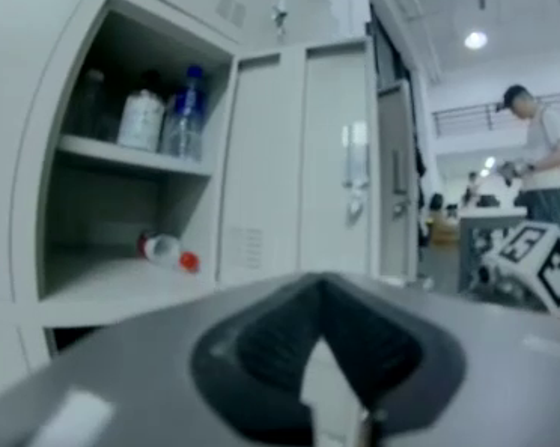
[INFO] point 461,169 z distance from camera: 4.84 m.
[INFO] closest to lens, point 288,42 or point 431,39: Point 288,42.
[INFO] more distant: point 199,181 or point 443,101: Point 443,101.
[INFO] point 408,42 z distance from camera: 3.34 m.
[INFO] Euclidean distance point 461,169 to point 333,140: 6.70 m.
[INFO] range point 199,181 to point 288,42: 0.39 m.
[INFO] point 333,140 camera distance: 0.29 m.
